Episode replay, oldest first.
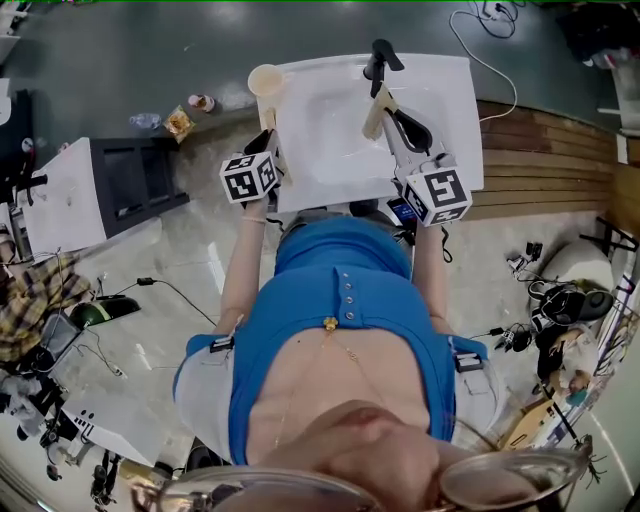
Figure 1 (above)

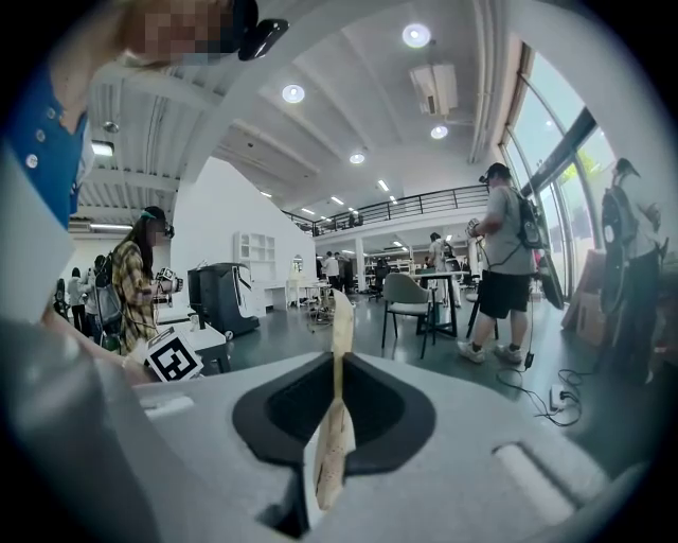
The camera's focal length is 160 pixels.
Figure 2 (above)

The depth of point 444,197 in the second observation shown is 4.91 metres.
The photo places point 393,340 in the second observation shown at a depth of 1.74 metres.
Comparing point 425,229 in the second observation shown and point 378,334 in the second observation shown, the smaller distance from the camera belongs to point 378,334 in the second observation shown.
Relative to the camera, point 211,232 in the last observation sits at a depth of 2.59 metres.
